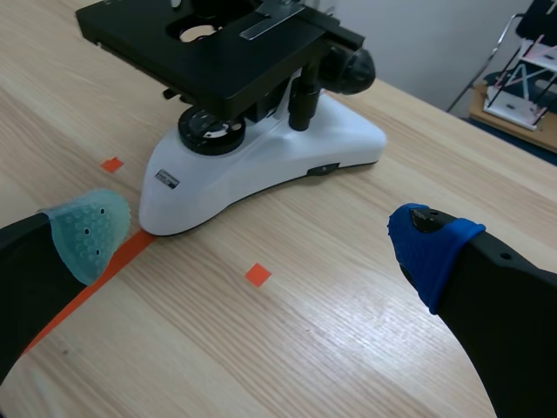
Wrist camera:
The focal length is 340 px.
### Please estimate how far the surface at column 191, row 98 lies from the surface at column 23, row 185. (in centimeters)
27.1

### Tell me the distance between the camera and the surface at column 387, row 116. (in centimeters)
51.4

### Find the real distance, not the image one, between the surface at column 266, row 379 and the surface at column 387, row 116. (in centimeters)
40.1

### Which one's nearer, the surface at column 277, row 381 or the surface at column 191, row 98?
surface at column 191, row 98

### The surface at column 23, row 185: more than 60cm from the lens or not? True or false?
False

